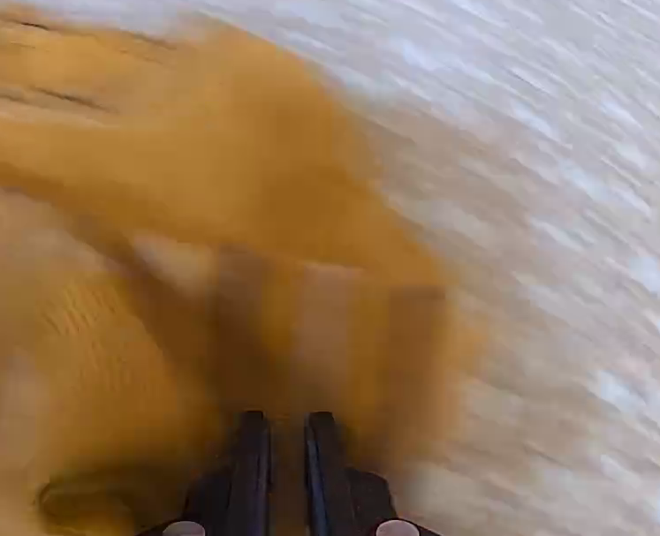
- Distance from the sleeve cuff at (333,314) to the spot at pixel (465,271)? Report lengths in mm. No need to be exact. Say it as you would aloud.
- Sixty millimetres.
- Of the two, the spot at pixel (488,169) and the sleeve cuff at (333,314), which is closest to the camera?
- The sleeve cuff at (333,314).
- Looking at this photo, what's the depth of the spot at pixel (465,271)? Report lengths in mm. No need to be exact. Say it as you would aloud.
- One hundred ninety-two millimetres.
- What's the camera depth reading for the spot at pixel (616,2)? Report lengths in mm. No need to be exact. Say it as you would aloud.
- Three hundred forty-four millimetres.
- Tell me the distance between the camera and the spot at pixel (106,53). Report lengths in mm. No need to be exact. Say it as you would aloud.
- Two hundred thirteen millimetres.
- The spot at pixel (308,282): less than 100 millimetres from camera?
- No.
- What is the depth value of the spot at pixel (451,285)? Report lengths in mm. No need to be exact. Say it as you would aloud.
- One hundred eighty-seven millimetres.
